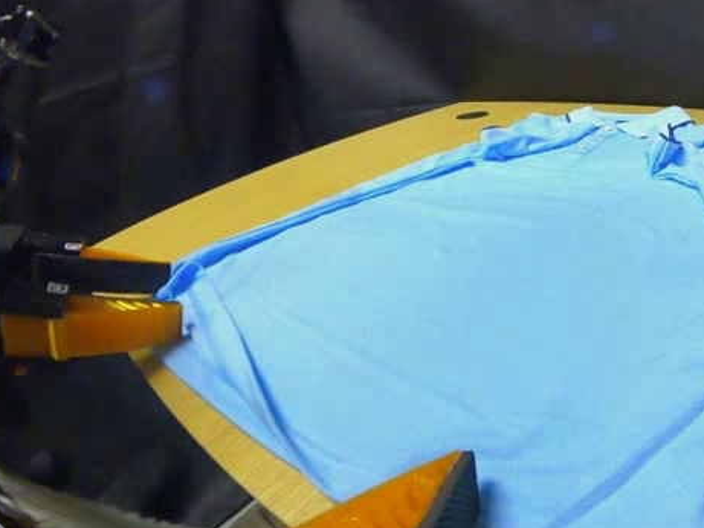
Question: Is the camera closer to point (260, 435) than to point (220, 107)? True or false?
Answer: True.

Question: How far into the scene is point (550, 481), counting from the camera?
Answer: 5.5 inches.

Question: Is point (539, 35) at a shallower depth than point (384, 197)? True or false?
Answer: False.

